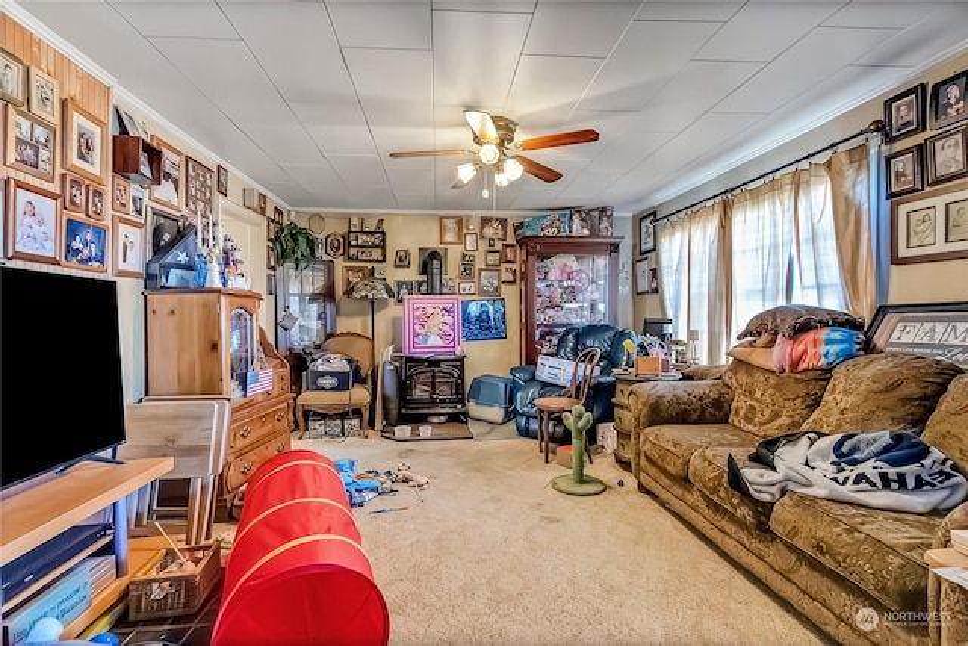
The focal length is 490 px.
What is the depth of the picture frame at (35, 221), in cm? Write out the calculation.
Edge pixels: (33, 185), (32, 261)
Real span ≈ 31.7 cm
Span in pixels = sqrt((33 - 32)^2 + (261 - 185)^2) = 76 px
Distance = focal length * real span / span in pixels = 490 * 31.7 / 76 = 204.4 cm
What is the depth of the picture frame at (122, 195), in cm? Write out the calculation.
Edge pixels: (121, 177), (121, 213)
Real span ≈ 19.1 cm
Span in pixels = 213 - 177 = 36 px
Distance = focal length * real span / span in pixels = 490 * 19.1 / 36 = 260.0 cm
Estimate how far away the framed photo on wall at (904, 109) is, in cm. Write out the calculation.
Edge pixels: (924, 83), (886, 142)
Real span ≈ 36.5 cm
Span in pixels = sqrt((924 - 886)^2 + (142 - 83)^2) = 70 px
Distance = focal length * real span / span in pixels = 490 * 36.5 / 70 = 255.5 cm
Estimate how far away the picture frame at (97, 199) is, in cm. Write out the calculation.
Edge pixels: (96, 184), (96, 220)
Real span ≈ 17.8 cm
Span in pixels = 220 - 184 = 36 px
Distance = focal length * real span / span in pixels = 490 * 17.8 / 36 = 242.3 cm
